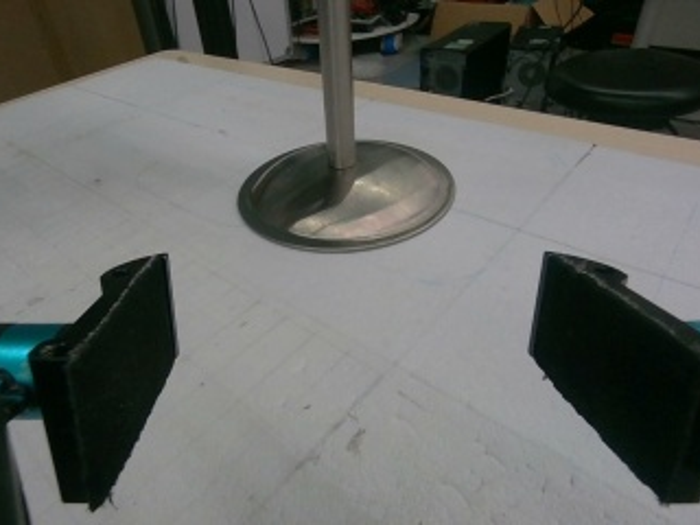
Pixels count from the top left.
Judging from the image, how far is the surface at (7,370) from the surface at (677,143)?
41 cm
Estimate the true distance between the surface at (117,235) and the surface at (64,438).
27 cm
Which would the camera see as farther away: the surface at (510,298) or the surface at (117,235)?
the surface at (117,235)
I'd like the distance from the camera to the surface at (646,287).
24 cm
